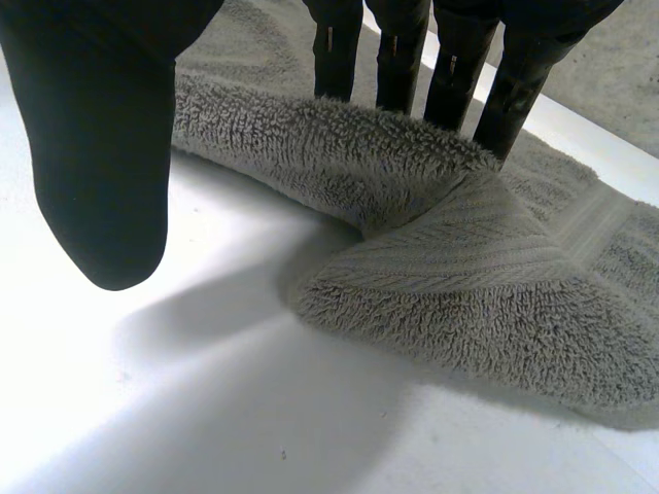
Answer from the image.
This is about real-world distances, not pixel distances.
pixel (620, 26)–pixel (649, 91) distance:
3.6 inches.
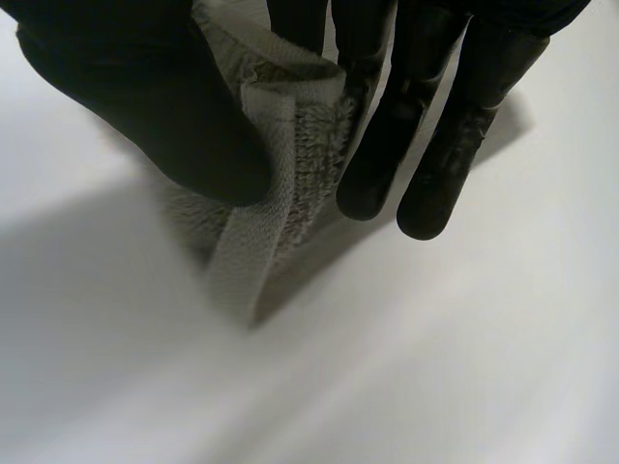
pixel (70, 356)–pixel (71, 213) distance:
2.8 inches.
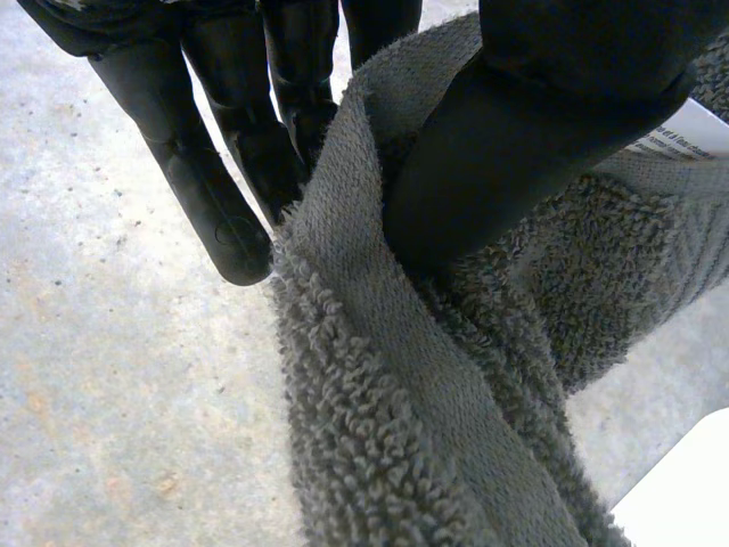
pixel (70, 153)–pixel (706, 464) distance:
45.4 inches.
